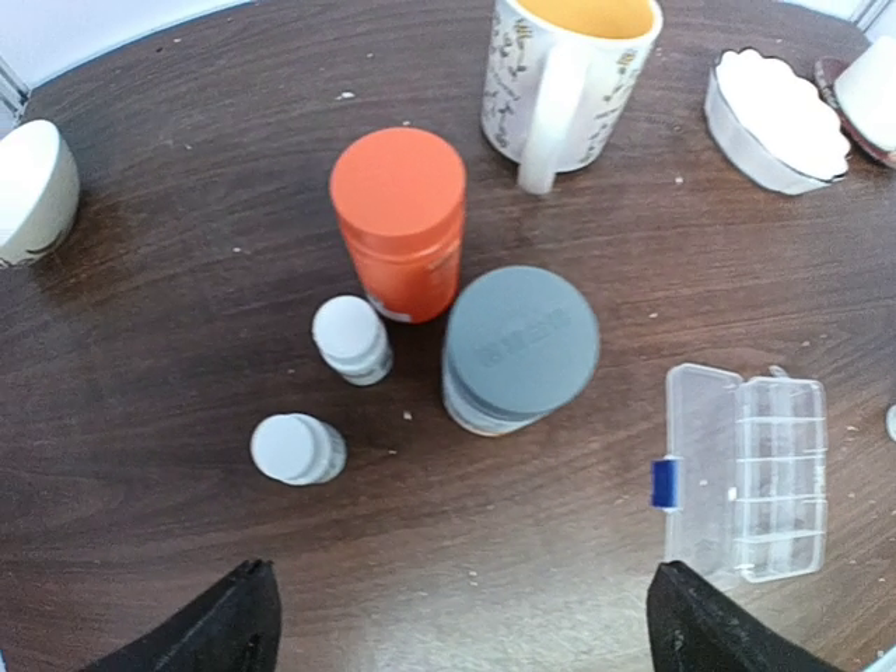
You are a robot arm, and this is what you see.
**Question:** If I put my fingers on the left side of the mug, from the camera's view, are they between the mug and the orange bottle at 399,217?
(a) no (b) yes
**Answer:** b

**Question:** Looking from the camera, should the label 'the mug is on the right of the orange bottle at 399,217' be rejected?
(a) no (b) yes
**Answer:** a

